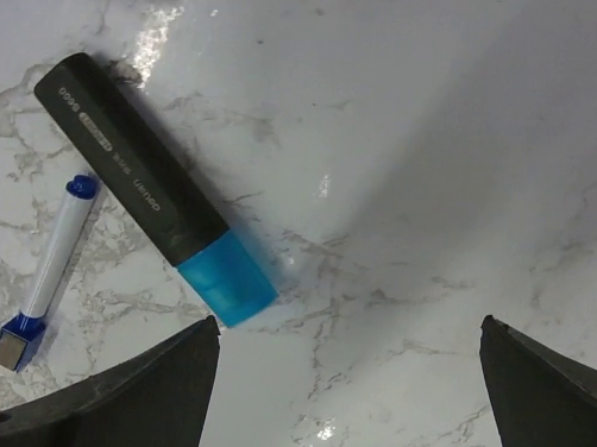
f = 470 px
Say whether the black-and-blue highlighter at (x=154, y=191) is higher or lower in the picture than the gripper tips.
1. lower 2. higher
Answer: 2.
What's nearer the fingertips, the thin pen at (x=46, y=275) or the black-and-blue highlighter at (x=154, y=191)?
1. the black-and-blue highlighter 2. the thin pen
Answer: 1.
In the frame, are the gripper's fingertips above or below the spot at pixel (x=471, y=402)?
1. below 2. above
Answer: 2.
